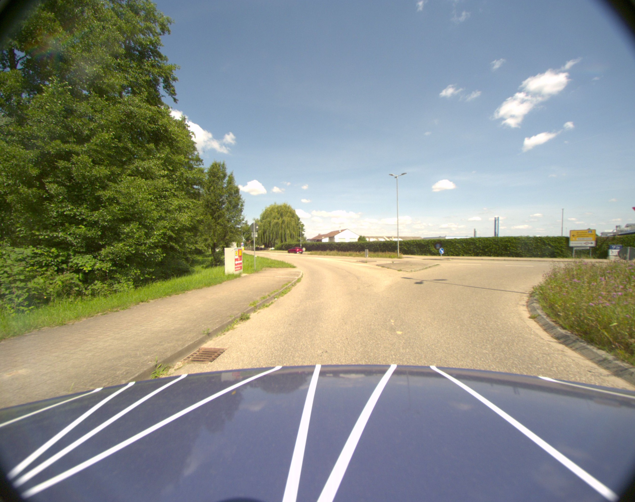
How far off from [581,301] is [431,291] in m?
4.07

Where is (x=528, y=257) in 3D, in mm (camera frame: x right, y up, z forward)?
(23068, -495, 24516)

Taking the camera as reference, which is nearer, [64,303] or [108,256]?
[64,303]

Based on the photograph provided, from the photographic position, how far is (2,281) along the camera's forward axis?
17.9 feet

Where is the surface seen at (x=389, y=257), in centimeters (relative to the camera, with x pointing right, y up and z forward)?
(866, -54, 2721)

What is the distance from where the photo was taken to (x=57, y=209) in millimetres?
6982

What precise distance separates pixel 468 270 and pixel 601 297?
425 inches

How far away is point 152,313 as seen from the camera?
5.44 meters

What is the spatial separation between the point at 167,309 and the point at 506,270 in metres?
17.6

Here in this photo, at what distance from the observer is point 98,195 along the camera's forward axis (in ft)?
24.8

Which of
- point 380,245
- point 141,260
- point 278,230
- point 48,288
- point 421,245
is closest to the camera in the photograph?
point 48,288

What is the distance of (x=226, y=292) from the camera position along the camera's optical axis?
8146 mm

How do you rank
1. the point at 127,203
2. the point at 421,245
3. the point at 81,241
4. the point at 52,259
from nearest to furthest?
the point at 52,259, the point at 81,241, the point at 127,203, the point at 421,245

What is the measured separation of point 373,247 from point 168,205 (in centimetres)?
3249

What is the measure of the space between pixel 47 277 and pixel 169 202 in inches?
296

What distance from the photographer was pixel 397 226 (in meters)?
27.3

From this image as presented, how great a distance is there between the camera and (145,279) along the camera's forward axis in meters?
10.7

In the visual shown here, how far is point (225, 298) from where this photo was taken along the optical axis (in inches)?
283

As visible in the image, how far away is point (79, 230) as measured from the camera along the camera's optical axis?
790cm

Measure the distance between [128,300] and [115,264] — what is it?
3370mm

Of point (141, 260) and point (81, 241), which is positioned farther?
point (141, 260)

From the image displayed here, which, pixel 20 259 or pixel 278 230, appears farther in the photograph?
pixel 278 230

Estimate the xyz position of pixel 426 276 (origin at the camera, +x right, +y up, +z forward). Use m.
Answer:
(5.72, -1.23, 11.81)
